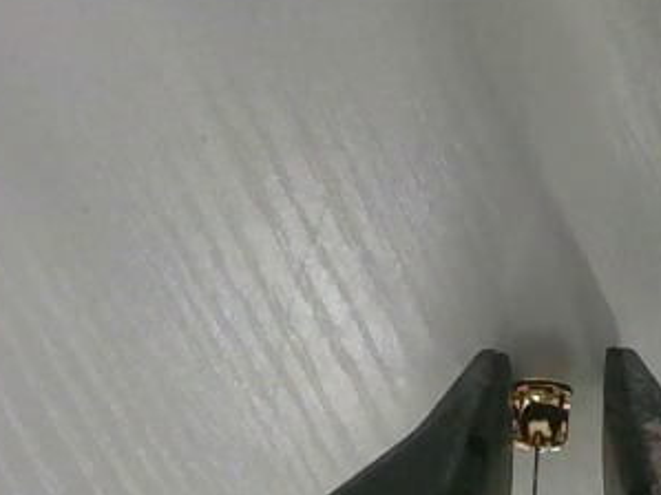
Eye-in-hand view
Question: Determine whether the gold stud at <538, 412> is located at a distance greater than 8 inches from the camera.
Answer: no

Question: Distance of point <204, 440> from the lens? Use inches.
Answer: about 6.4 inches

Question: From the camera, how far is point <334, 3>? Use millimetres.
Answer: about 139 millimetres

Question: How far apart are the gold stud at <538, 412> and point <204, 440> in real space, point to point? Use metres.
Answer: about 0.054 metres

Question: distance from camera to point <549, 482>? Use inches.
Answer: about 6.0 inches

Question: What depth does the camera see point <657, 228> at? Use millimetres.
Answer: about 137 millimetres

